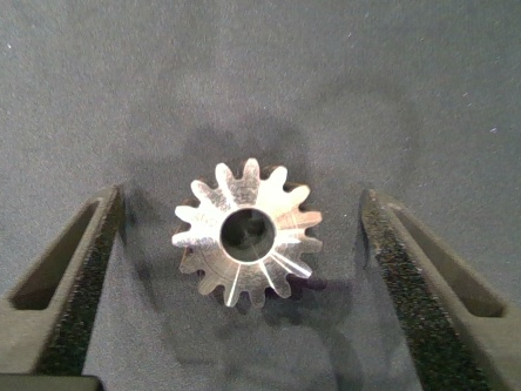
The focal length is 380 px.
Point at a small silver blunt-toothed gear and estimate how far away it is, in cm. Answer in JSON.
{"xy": [245, 241], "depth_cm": 12.0}
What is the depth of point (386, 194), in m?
0.13
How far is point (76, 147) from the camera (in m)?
0.13
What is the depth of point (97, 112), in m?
0.13
